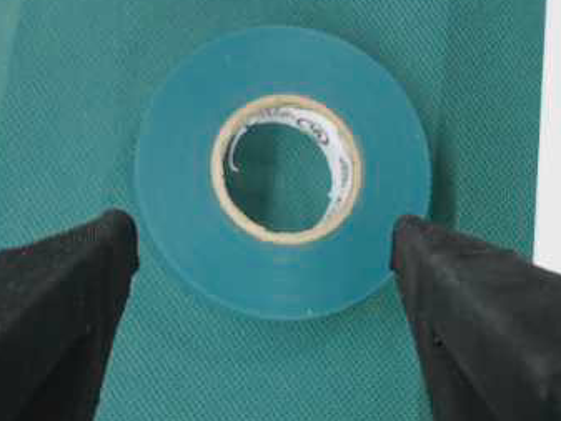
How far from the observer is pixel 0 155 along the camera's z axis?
0.264 m

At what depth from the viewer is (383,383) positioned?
27.3 cm

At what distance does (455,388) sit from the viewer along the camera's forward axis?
13.0cm

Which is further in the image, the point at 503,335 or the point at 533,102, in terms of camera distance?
the point at 533,102

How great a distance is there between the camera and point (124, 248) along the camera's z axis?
0.146 meters

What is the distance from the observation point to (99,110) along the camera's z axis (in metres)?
0.271

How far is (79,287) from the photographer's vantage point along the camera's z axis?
0.402ft

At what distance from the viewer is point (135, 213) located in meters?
0.268

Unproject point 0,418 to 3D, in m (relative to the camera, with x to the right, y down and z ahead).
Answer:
(-0.025, 0.019, 0.098)

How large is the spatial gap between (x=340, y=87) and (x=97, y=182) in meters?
0.064

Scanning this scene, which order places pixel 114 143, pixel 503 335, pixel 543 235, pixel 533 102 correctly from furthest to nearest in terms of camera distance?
pixel 533 102
pixel 114 143
pixel 543 235
pixel 503 335

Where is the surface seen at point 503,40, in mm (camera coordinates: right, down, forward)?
(61, -46, 294)

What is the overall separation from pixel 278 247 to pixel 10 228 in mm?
65

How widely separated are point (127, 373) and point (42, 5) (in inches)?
3.71

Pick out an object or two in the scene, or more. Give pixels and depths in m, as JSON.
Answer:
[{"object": "teal tape", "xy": [285, 172], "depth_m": 0.277}]

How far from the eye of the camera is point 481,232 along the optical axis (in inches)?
11.18

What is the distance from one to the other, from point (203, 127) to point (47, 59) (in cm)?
4.6

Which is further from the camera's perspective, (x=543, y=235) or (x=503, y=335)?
(x=543, y=235)
